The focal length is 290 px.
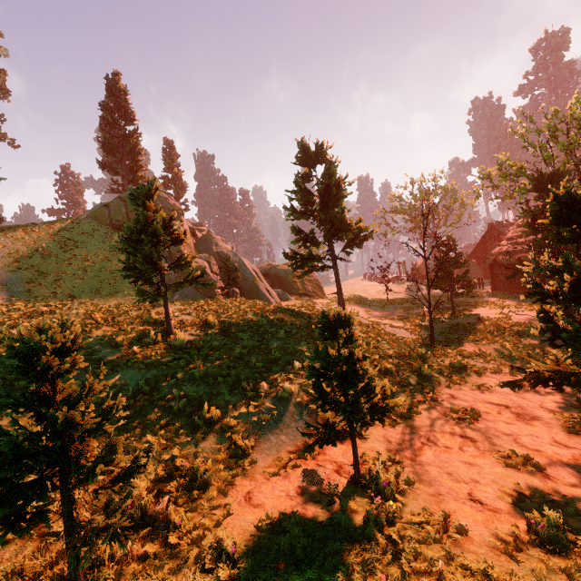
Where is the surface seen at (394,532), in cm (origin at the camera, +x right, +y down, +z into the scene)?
(160, 373, 448)

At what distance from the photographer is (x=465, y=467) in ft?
20.9

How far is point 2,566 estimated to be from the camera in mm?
3898

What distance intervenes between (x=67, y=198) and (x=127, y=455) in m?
75.6

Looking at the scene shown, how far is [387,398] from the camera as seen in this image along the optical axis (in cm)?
597

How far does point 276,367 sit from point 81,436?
23.3 feet

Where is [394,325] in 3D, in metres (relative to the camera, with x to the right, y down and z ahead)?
(7.09, 2.39, 19.83)

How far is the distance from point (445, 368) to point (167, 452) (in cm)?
1083

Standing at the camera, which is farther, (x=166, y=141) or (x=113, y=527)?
(x=166, y=141)

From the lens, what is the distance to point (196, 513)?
5297 mm

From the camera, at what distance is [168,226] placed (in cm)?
1158

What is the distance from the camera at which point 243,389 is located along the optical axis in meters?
8.84

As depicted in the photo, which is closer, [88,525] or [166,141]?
[88,525]

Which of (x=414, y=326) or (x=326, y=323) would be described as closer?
(x=326, y=323)

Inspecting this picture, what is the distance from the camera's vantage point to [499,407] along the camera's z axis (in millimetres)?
9445

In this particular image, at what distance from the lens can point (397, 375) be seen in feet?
36.2

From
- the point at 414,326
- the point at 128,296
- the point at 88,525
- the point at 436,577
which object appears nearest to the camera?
the point at 436,577

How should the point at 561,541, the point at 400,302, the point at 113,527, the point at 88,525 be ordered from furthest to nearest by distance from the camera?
the point at 400,302
the point at 561,541
the point at 88,525
the point at 113,527

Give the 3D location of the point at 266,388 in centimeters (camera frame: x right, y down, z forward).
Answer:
(-73, 296, 881)

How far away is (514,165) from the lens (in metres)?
19.7

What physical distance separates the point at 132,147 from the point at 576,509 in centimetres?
3995

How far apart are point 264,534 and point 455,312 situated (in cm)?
2175

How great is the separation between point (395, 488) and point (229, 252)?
25805mm
